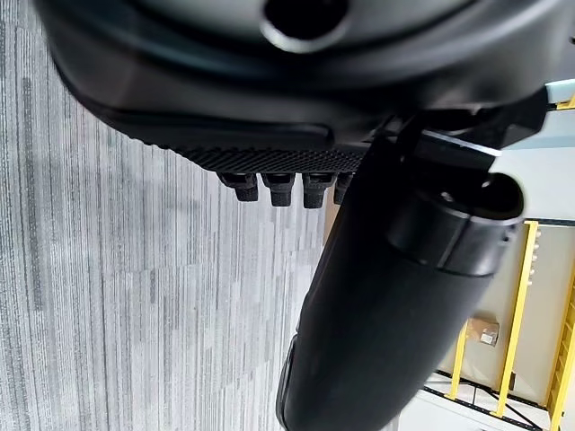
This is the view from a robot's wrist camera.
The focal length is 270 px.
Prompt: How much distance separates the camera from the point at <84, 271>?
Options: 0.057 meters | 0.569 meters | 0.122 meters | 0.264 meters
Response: 0.569 meters

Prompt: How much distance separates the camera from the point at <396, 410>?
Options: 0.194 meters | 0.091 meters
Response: 0.091 meters

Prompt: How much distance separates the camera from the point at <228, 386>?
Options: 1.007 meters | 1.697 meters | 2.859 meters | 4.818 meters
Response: 1.007 meters

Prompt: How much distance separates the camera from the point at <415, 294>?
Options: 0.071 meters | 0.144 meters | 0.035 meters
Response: 0.071 meters

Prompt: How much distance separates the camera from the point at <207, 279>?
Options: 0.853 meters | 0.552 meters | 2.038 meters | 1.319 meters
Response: 0.853 meters

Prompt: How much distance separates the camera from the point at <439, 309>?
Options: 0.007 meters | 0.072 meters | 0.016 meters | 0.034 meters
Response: 0.072 meters

